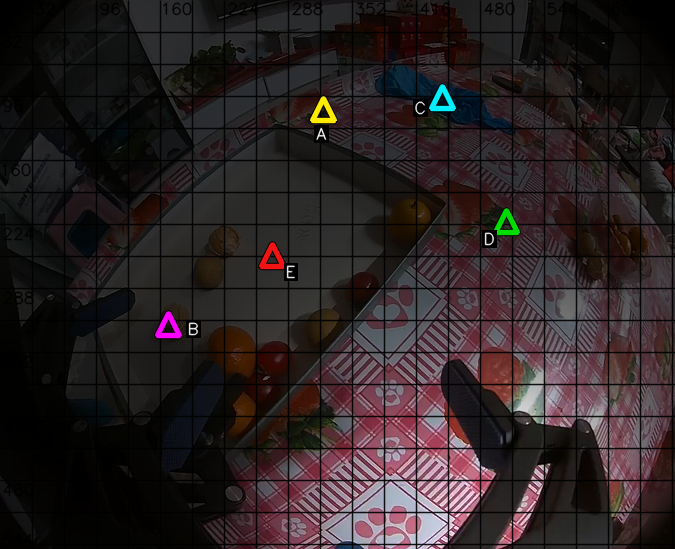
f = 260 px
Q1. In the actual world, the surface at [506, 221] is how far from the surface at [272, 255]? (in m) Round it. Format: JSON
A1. {"result_m": 0.23}

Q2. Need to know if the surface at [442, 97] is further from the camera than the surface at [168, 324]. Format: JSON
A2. {"result": true}

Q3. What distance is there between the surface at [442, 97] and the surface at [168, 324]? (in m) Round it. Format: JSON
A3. {"result_m": 0.46}

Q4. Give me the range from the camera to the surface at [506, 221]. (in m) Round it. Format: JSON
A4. {"result_m": 0.21}

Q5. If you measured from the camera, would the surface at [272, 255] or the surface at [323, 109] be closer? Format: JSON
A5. {"result": "surface at [272, 255]"}

